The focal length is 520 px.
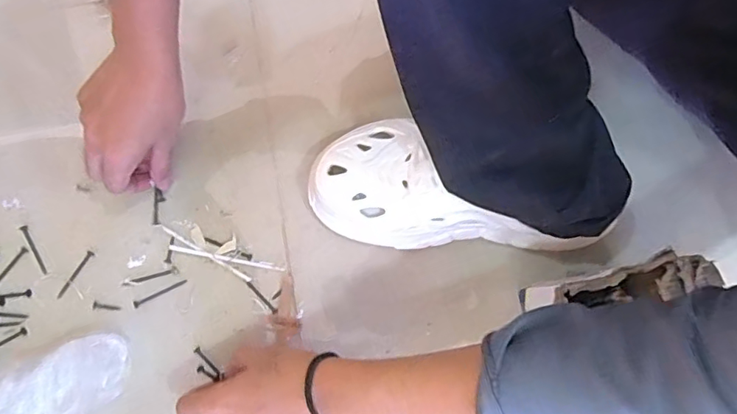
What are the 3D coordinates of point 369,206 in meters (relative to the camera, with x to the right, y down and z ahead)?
(0.001, 0.000, 0.434)

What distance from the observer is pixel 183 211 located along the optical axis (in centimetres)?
47.9

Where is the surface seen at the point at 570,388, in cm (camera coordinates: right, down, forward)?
(9.9, 8.9, 25.5)

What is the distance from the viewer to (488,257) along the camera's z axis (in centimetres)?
47.9

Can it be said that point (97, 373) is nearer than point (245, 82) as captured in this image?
Yes

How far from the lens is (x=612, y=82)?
508 mm

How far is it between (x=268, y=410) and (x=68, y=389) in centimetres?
17.3

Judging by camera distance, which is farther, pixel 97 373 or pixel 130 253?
pixel 130 253

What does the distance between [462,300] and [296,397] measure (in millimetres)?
183

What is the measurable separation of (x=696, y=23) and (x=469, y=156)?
184 mm

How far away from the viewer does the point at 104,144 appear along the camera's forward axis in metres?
0.404

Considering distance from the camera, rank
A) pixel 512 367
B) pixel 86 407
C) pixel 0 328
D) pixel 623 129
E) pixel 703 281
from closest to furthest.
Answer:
1. pixel 512 367
2. pixel 703 281
3. pixel 86 407
4. pixel 0 328
5. pixel 623 129

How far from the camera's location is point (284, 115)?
506 mm

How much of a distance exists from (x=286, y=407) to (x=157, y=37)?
0.276 m

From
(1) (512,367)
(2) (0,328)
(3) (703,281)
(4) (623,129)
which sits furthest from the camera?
(4) (623,129)

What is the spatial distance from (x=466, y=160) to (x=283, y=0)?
0.932 ft

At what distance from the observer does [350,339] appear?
1.516 feet

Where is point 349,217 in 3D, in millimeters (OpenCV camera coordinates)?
(-16, 9, 445)

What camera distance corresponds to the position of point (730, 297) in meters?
0.237

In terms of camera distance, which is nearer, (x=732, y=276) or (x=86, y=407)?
(x=86, y=407)

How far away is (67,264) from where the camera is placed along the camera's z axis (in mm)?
465

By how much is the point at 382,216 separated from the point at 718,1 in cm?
27.7

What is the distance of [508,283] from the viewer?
47.4 cm
